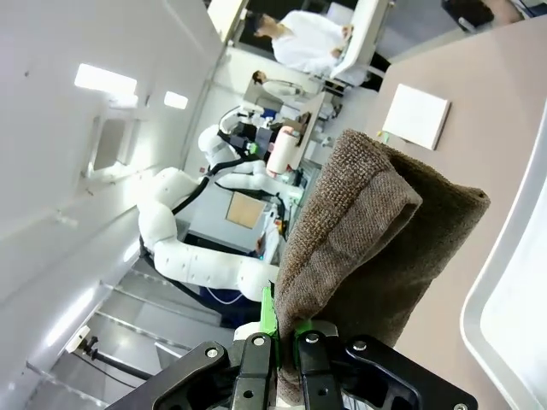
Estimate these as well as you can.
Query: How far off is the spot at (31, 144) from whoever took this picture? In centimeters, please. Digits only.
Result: 161.4
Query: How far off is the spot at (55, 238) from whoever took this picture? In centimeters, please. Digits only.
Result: 222.5
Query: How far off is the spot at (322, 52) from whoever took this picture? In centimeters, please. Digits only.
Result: 195.2
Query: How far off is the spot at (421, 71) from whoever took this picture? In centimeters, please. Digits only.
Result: 67.5
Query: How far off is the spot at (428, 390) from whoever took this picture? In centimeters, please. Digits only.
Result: 7.4
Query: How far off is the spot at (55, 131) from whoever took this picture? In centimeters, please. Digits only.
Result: 183.1
